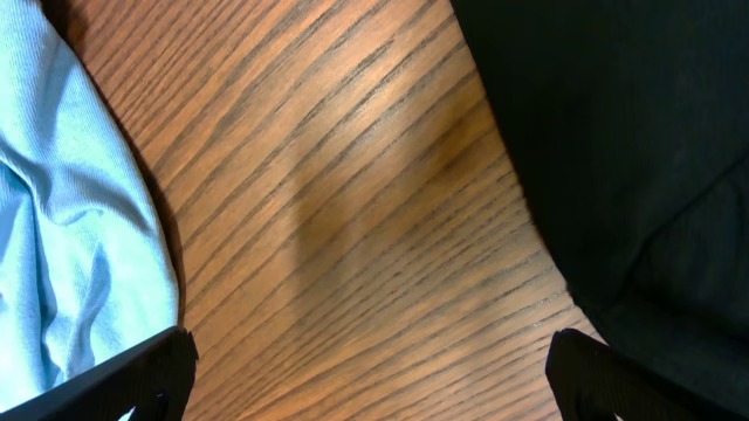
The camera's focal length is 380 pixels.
Q: Could you tell me the side and height adjustment to line the gripper up with the black fabric @ x=614, y=75? Roughly is fine.
A: Right: 3 inches, then up: 2 inches.
Q: Compute the distance along the gripper's forward axis from the finger tips to the pale blue cloth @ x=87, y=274. Roughly is fine.
A: 3 inches.
Q: What's the lateral misalignment of the pale blue cloth relative to the jaws? Roughly is fine.
A: Left: 5 inches.
